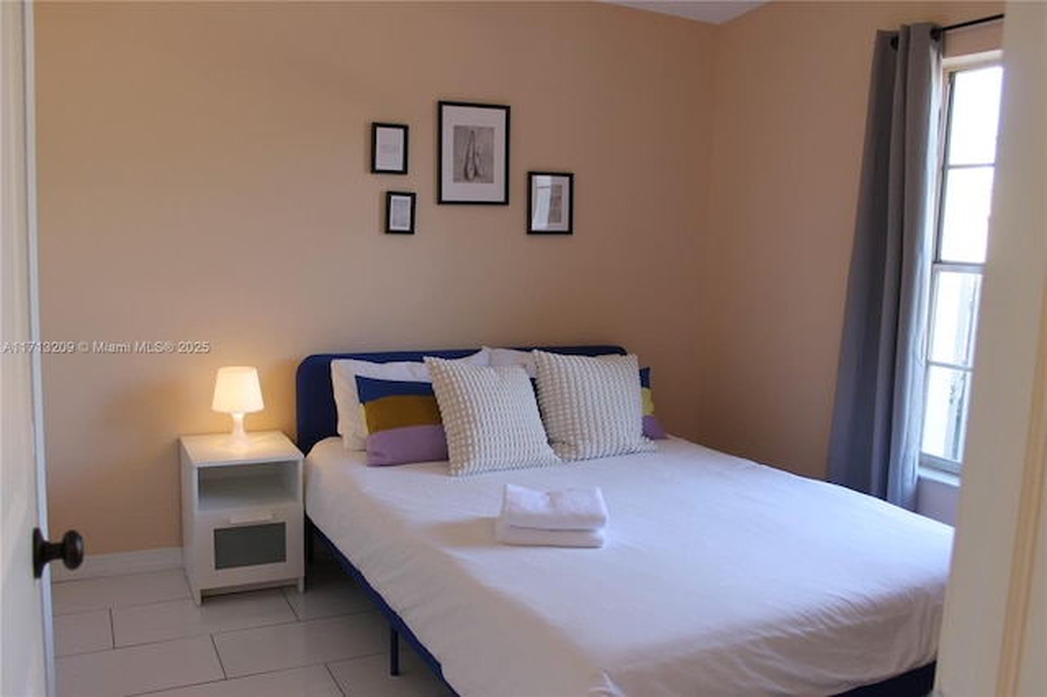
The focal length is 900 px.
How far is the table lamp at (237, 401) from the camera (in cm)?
362.1
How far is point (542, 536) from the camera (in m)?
2.619
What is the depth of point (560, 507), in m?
2.633
